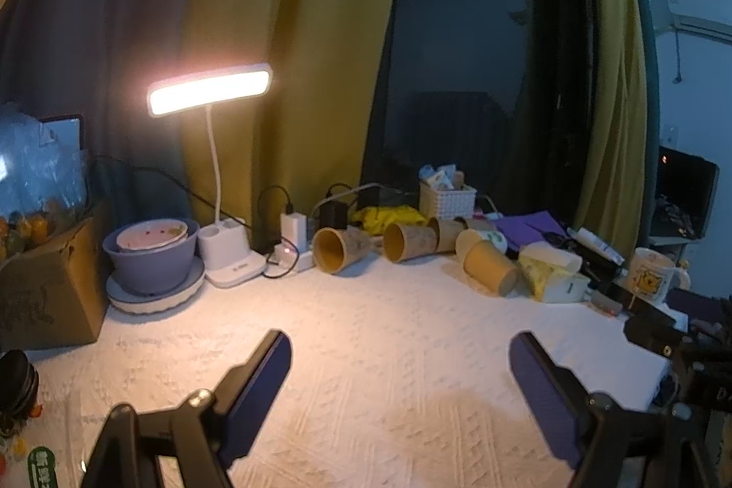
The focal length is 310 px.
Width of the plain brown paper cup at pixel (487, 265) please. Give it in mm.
59 mm.
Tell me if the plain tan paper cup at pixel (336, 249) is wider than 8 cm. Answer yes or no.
No.
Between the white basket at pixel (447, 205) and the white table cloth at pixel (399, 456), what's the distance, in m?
0.504 m.
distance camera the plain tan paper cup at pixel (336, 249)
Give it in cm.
52.1 cm.
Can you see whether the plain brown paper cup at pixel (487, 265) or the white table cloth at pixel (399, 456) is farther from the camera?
The plain brown paper cup.
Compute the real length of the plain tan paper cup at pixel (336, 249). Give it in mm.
97 mm.
